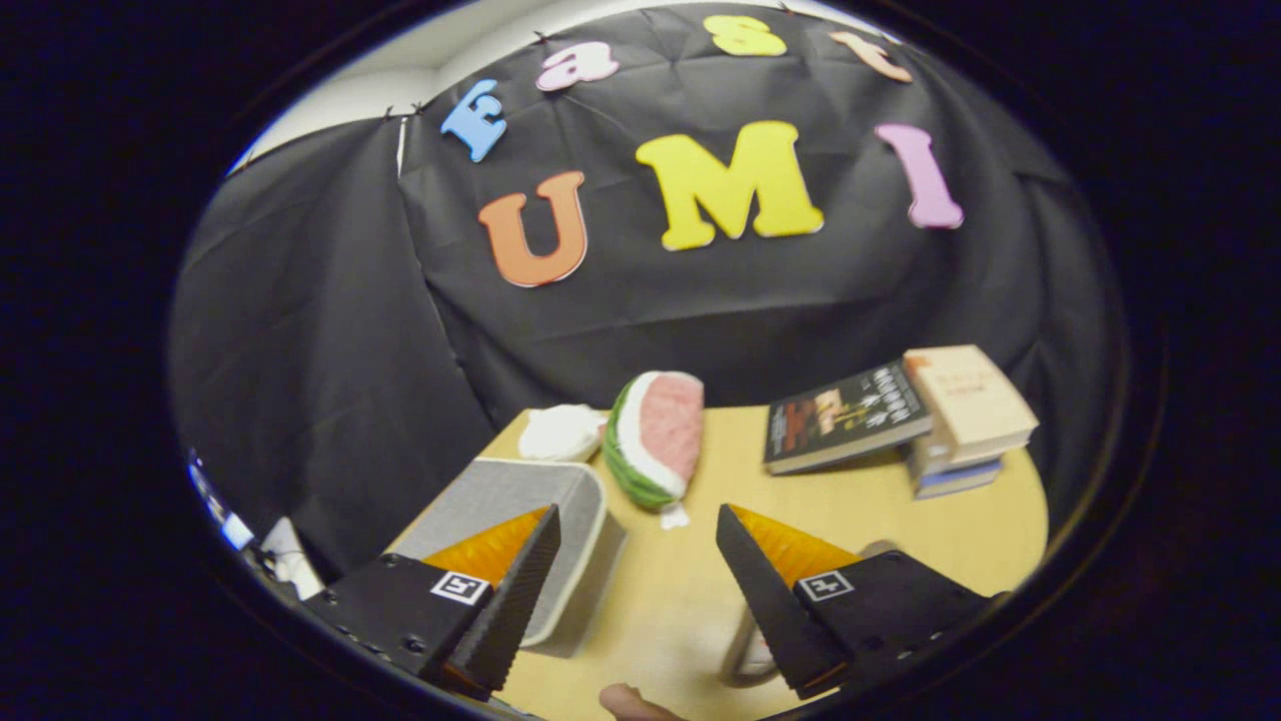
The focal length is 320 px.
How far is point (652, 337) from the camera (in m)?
0.78
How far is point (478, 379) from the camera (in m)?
1.01
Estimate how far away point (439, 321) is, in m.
0.92
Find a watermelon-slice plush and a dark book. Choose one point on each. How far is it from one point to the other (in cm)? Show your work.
Watermelon-slice plush: pixel (652, 444), depth ≈ 43.4 cm
Dark book: pixel (838, 422), depth ≈ 42.2 cm
Difference across the image ≈ 28.3 cm
Depth difference = 43.4 - 42.2 = 1.2 cm
Straight-line distance = √(difference across the image² + depth difference²) = √(28.3² + 1.2²) = 28.3 cm
